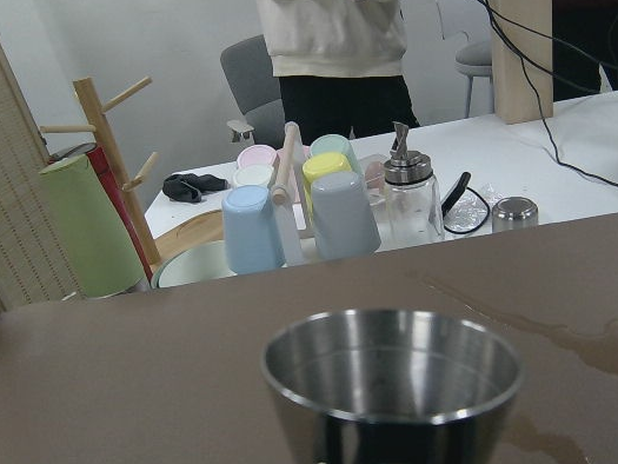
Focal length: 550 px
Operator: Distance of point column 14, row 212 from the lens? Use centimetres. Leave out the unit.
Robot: 148.8
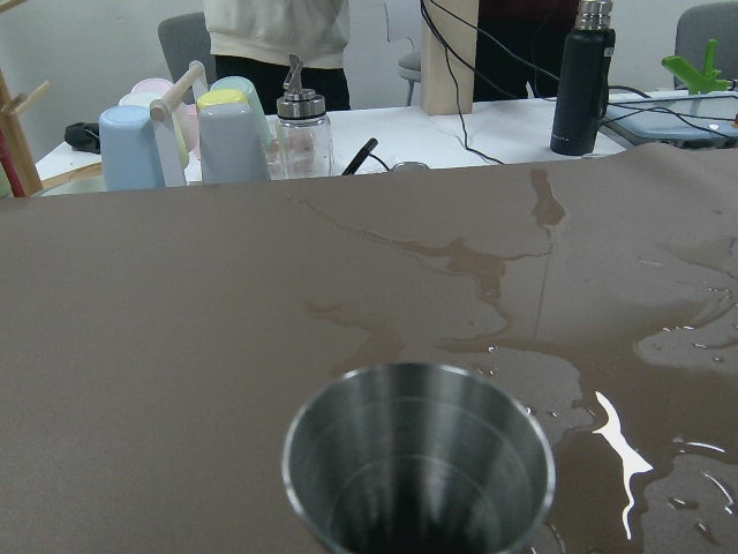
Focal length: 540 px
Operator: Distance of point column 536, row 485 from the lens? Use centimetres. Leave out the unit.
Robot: 10.9
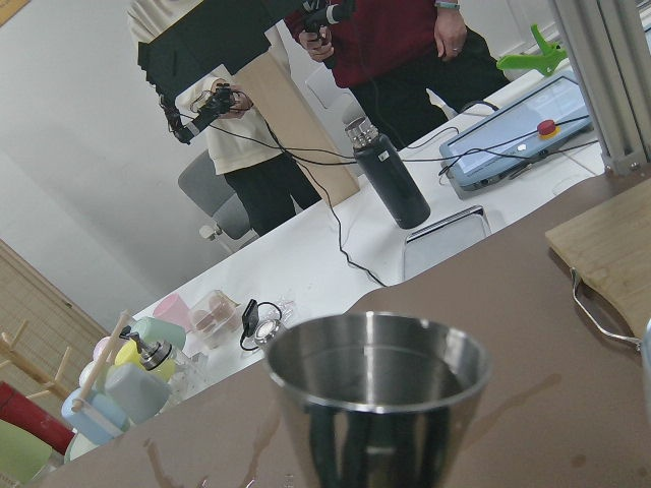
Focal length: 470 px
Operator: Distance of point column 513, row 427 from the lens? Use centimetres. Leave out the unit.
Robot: 38.0
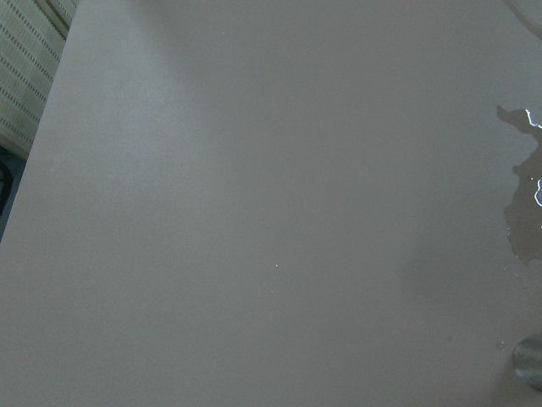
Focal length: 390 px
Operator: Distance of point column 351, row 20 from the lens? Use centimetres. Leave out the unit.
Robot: 47.3
